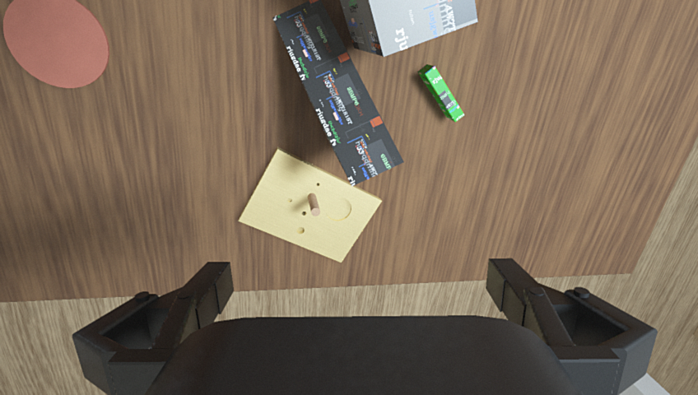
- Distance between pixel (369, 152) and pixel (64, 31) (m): 0.312 m
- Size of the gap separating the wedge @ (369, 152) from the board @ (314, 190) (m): 0.031 m
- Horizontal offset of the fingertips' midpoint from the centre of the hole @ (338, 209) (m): 0.128 m
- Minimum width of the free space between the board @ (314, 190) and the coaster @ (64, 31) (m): 0.187 m
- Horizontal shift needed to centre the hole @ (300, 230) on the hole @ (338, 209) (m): 0.057 m
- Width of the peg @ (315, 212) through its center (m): 0.011 m
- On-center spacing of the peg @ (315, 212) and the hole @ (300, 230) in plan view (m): 0.050 m
